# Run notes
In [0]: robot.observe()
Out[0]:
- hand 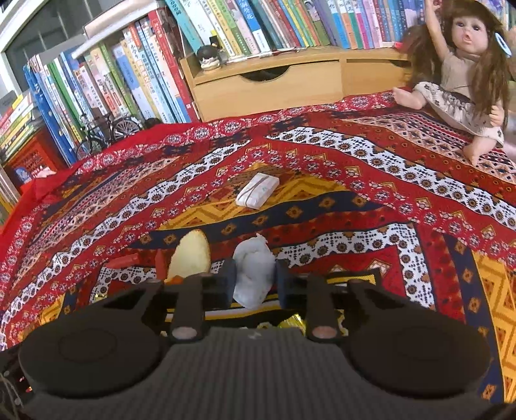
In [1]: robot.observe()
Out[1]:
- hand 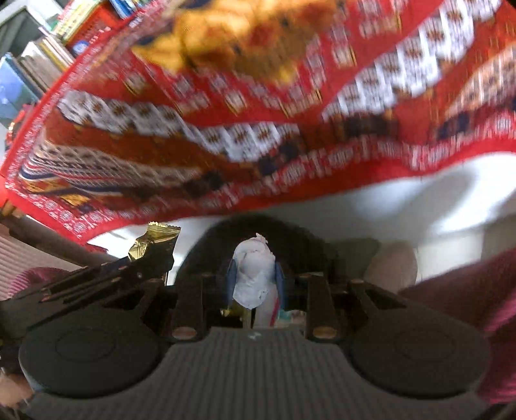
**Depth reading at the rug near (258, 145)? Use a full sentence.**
The rug near (258, 145) sits 20.4 cm from the camera.

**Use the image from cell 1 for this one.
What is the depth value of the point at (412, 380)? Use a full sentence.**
The point at (412, 380) lies at roughly 3.3 cm from the camera.

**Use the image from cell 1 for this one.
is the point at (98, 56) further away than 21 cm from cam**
Nope.

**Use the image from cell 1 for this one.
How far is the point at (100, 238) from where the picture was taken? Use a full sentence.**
From the lens, the point at (100, 238) is about 40.6 cm away.

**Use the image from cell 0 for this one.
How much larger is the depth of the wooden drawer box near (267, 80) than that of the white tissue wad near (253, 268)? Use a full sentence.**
The camera's distance to the wooden drawer box near (267, 80) is greater than its distance to the white tissue wad near (253, 268) by 20.9 cm.

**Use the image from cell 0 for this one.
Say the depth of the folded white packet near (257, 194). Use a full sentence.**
Along the camera's viewing axis, the folded white packet near (257, 194) is 23.5 cm out.

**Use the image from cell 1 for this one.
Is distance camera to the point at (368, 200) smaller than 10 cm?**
Nope.

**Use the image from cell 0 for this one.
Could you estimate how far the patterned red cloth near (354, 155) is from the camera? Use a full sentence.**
In camera coordinates, the patterned red cloth near (354, 155) has a depth of 25.1 cm.

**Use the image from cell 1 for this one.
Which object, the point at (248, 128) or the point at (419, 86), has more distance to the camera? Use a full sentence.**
Of the point at (248, 128) and the point at (419, 86), the camera is farther from the point at (248, 128).

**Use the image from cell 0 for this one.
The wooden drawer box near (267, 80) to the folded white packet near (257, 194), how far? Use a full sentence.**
The straight-line distance between the wooden drawer box near (267, 80) and the folded white packet near (257, 194) is 20.9 cm.

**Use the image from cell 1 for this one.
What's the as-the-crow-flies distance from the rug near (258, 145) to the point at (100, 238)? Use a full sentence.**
The 3D distance between the rug near (258, 145) and the point at (100, 238) comes to 39.2 cm.

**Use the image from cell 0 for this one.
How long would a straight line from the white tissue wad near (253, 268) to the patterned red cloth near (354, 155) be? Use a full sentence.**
From the white tissue wad near (253, 268) to the patterned red cloth near (354, 155) it is 19.2 cm.

